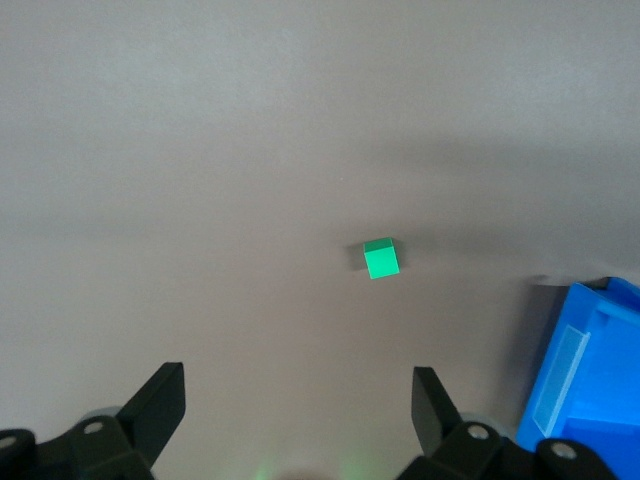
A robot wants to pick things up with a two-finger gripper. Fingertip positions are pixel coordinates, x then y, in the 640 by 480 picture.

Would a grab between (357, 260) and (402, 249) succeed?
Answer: Yes

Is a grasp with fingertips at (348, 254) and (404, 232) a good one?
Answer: Yes

